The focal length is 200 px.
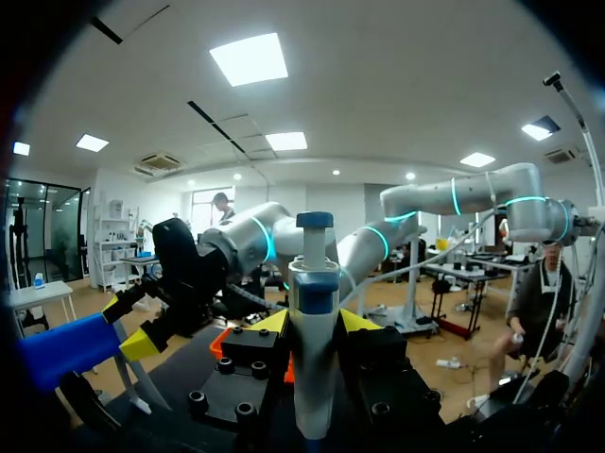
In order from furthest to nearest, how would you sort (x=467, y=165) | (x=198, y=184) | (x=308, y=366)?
(x=198, y=184) → (x=467, y=165) → (x=308, y=366)

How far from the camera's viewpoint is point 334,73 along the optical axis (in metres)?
1.43

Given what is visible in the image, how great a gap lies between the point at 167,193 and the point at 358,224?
5.55 metres

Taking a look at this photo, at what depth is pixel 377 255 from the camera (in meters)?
0.42

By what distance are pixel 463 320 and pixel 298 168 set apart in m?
4.13

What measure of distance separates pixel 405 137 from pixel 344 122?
1.04m

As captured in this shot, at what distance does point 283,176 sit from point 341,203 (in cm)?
172.3

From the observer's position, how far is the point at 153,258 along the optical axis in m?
2.41

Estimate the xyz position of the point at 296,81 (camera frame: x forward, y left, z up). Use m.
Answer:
(1.559, 0.157, 1.543)

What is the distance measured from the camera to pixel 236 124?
7.503ft

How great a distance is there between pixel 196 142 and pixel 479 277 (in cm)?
415.7

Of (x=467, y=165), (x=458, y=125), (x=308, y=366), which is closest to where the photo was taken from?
(x=308, y=366)

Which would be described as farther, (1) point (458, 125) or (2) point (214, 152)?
(2) point (214, 152)

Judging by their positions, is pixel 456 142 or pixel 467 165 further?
pixel 467 165

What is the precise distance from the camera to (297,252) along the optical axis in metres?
0.29

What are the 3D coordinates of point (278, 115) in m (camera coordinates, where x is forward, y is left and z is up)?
(2.204, 0.430, 1.541)

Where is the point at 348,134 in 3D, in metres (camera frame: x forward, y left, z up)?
(2.761, -0.553, 1.559)

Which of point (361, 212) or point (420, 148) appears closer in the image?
point (420, 148)

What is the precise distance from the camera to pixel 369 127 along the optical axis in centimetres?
249.4

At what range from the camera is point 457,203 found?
41.2 centimetres

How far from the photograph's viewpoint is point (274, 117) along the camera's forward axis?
2244mm

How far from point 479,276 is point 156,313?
13.026 feet

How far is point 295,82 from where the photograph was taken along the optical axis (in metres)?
1.57
